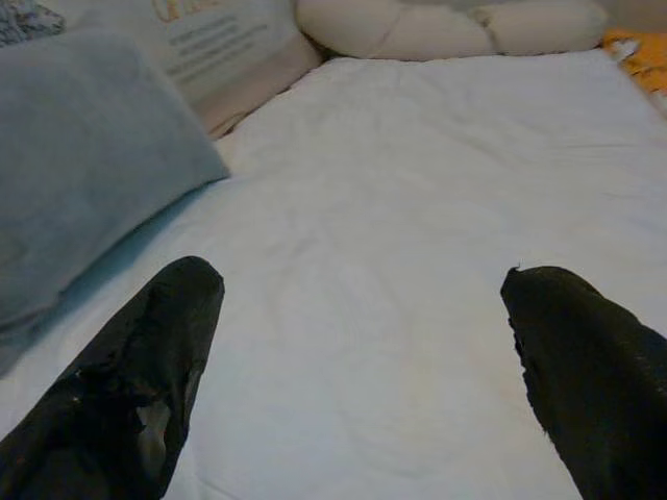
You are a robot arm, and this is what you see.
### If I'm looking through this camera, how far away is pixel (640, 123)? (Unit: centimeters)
Around 63 cm.

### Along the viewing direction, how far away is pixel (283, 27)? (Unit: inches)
Maybe 39 in.

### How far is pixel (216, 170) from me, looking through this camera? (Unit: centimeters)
Close to 61 cm.

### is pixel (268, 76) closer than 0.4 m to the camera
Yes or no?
No.

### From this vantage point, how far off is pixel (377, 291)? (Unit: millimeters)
I'd estimate 397 mm.

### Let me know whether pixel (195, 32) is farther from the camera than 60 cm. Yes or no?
Yes.

